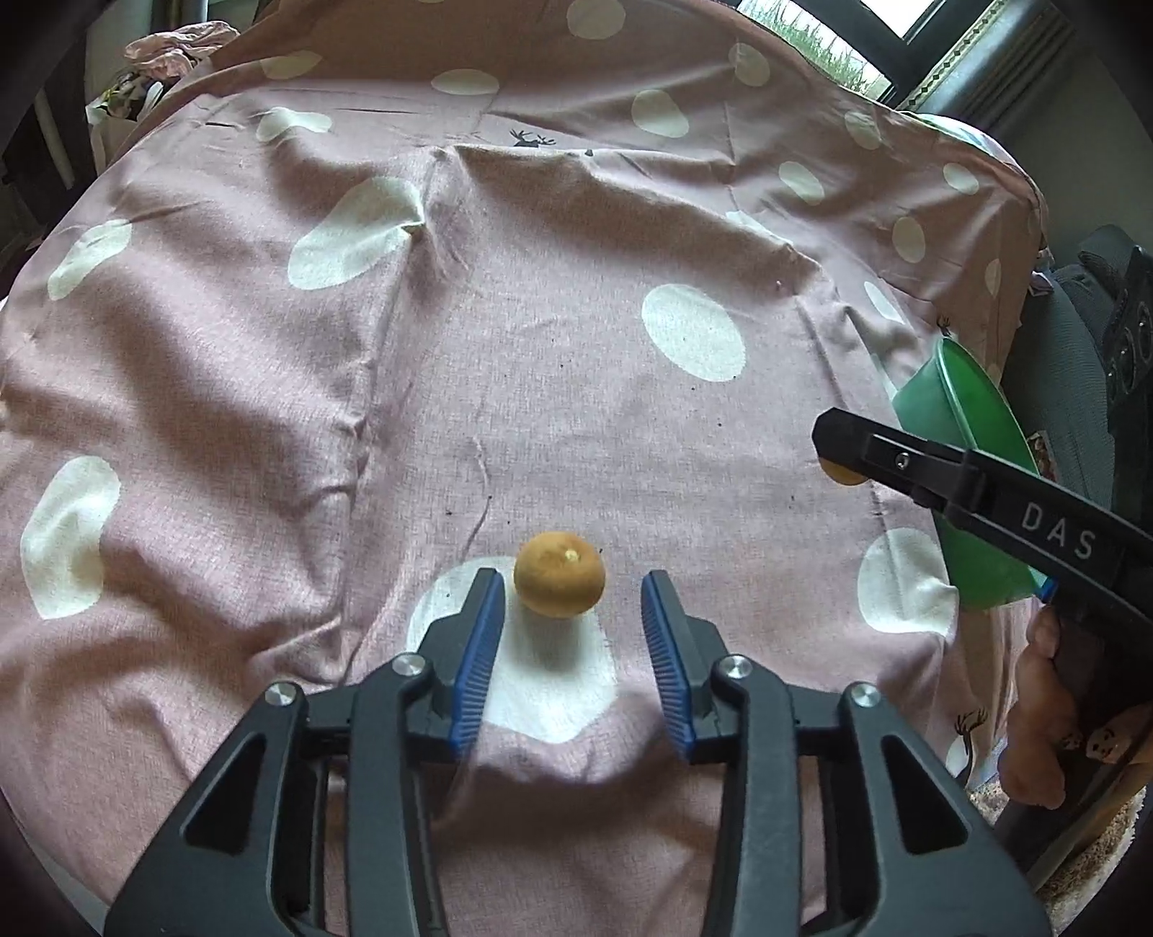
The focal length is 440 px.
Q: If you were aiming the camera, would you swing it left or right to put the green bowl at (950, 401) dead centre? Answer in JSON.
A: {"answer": "right"}
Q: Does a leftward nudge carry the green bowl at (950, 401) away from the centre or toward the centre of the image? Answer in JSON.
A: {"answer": "toward the centre"}
